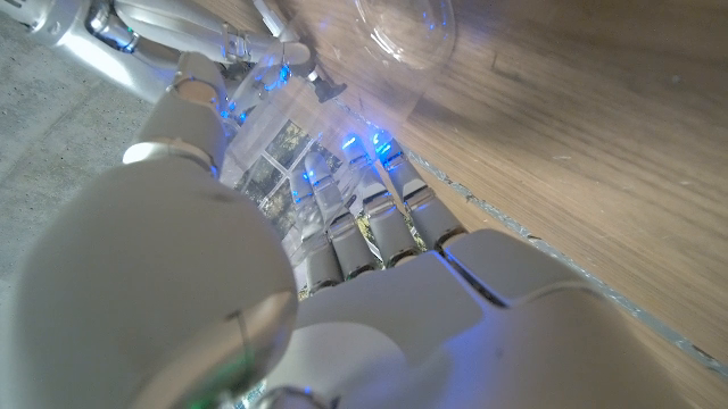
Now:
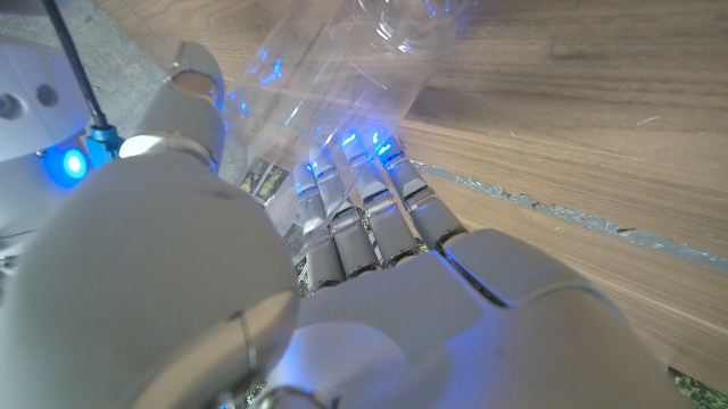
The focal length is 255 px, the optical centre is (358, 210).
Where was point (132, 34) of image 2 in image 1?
out of view
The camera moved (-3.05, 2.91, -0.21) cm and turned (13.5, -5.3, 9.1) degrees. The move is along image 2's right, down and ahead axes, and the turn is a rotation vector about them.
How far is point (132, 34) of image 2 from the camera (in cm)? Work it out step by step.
In image 1: out of view, so can't triangulate
Depth: about 58.8 cm
